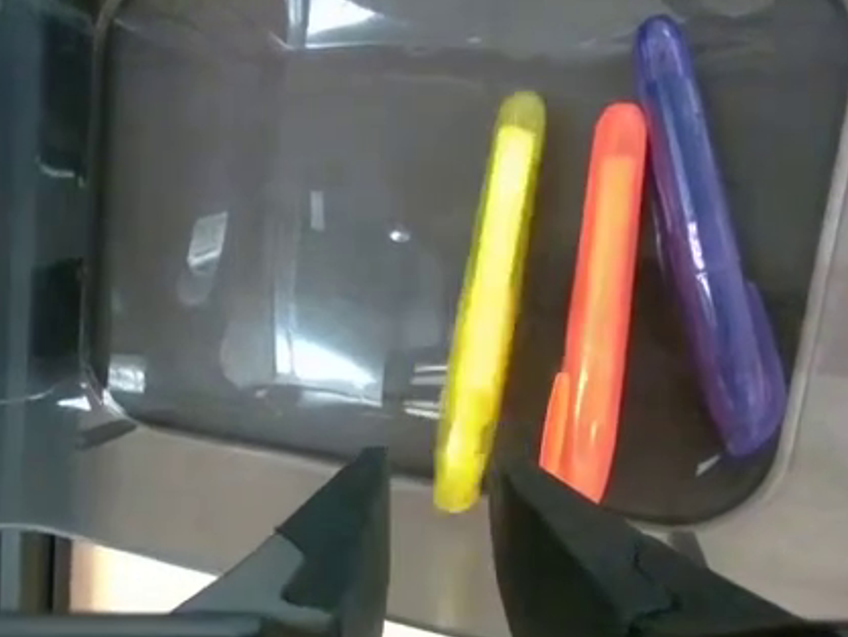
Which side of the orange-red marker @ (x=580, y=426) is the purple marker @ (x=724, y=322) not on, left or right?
Left
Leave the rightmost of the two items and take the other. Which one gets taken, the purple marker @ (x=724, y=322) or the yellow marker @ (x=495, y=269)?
The yellow marker
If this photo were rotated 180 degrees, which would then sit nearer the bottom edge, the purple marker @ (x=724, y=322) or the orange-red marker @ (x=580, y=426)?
The purple marker
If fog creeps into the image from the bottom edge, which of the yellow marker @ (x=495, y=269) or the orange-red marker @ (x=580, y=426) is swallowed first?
The orange-red marker
